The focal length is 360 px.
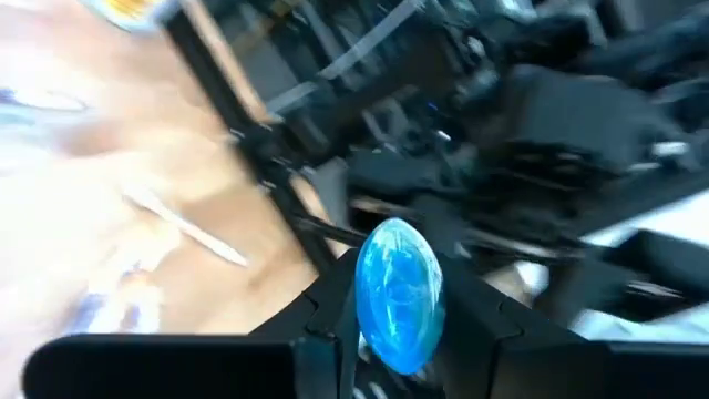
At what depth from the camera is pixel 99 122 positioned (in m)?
0.437

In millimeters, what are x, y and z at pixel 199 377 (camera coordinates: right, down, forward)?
(-16, 17, 36)

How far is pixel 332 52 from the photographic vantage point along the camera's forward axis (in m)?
1.032

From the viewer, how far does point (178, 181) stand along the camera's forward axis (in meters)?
0.509

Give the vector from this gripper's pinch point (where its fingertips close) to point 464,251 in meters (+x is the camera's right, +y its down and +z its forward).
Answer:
(0.048, 0.007, 0.086)

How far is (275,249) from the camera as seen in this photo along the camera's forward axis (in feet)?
2.071

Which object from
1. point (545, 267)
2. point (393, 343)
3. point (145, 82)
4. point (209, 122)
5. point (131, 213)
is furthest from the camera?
point (209, 122)

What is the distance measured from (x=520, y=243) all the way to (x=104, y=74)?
549mm

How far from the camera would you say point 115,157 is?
43.7 centimetres

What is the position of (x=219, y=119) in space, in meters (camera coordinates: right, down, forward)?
(-0.255, -0.155, 0.660)

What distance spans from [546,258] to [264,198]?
0.558 meters

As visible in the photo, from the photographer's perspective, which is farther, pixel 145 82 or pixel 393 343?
pixel 145 82

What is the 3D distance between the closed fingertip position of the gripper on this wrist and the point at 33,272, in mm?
365

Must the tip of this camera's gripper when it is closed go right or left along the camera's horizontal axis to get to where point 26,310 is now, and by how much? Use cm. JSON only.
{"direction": "left", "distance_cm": 29.0}

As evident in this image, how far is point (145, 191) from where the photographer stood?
1.477ft

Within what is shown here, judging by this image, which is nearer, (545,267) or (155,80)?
(545,267)

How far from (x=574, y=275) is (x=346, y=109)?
0.470 meters

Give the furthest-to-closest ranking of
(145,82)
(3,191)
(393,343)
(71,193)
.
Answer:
(145,82) > (71,193) > (3,191) > (393,343)

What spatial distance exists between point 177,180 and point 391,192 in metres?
0.415

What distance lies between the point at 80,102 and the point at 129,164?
3.48 inches

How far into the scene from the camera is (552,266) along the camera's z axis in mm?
190

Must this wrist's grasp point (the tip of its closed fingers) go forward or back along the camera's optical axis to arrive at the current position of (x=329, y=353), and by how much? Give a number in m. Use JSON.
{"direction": "back", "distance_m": 0.052}

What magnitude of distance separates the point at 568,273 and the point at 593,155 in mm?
64

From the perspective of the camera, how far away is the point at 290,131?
0.626 metres

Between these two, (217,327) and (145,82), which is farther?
(145,82)

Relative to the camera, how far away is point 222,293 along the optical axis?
48.8cm

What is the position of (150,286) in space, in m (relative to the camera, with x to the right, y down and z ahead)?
(-0.235, 0.094, 0.402)
